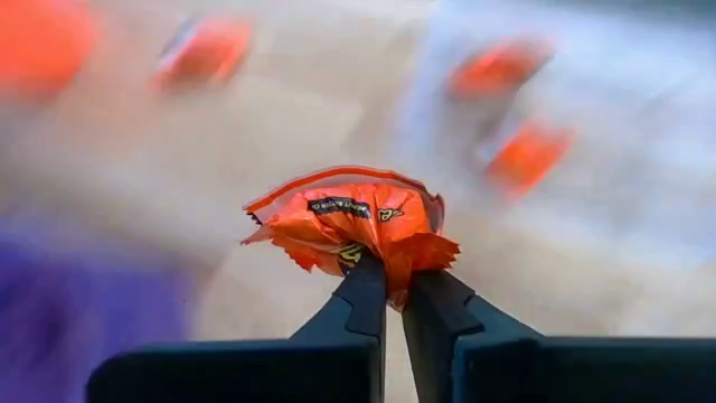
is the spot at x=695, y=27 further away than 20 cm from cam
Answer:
Yep
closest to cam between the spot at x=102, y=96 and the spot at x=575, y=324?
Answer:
spot at x=575, y=324
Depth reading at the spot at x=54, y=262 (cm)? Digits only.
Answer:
28.5
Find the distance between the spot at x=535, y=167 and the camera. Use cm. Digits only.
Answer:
28.0
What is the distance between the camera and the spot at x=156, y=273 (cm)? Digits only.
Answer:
33.0
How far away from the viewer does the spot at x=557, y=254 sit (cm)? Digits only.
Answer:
26.9
